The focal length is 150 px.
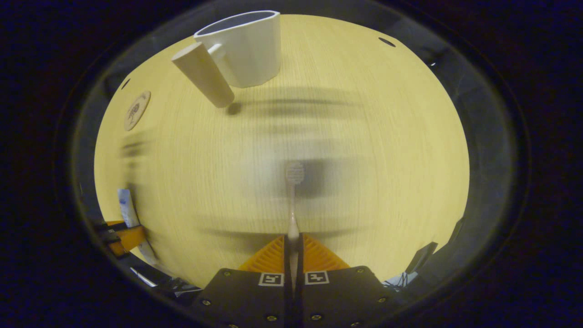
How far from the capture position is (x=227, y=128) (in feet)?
0.40

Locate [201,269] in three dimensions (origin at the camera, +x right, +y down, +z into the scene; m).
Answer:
(-0.106, 0.125, 0.124)

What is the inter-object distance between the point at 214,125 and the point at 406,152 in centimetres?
20.2

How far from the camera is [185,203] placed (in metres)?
0.12

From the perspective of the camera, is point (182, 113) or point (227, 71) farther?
point (182, 113)

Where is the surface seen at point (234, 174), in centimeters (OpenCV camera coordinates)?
(-4.6, -0.4, 12.3)

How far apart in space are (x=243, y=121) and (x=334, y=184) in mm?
103

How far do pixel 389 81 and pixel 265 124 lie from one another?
0.18 m

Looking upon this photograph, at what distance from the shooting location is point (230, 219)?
12.4 centimetres

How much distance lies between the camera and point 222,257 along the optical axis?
0.409 feet

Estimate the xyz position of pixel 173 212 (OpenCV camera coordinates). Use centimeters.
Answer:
(-12.3, 4.0, 12.0)

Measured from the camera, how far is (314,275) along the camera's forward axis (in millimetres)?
66

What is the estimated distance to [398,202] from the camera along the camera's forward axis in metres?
0.13

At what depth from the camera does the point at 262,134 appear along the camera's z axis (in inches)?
4.88

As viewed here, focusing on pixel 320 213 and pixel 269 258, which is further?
pixel 320 213

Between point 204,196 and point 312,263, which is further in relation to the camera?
point 204,196

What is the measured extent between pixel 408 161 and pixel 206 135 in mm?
213

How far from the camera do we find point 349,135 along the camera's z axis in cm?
12.6

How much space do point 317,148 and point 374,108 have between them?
0.288 ft

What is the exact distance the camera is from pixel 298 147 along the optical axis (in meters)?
0.12

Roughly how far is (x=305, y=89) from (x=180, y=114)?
139mm
